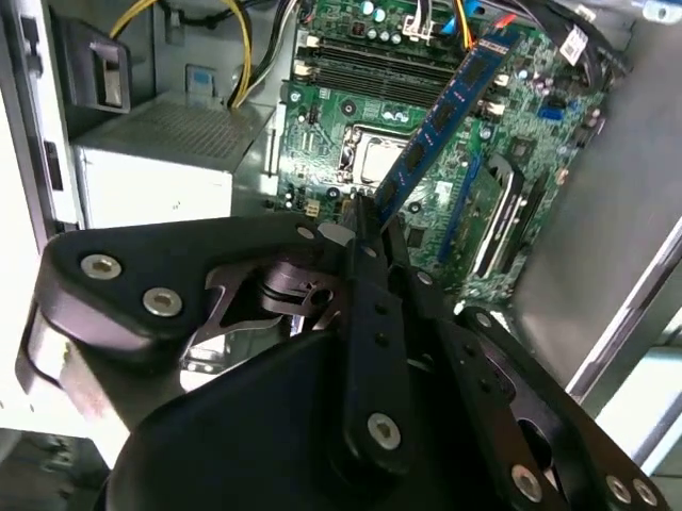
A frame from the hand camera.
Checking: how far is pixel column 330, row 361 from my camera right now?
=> 0.082 m
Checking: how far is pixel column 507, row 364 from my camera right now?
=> 0.107 m
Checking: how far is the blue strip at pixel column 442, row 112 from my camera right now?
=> 0.145 m
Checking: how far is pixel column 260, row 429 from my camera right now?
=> 0.063 m
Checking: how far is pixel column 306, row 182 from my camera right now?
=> 0.372 m
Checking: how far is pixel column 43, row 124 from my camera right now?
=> 0.198 m
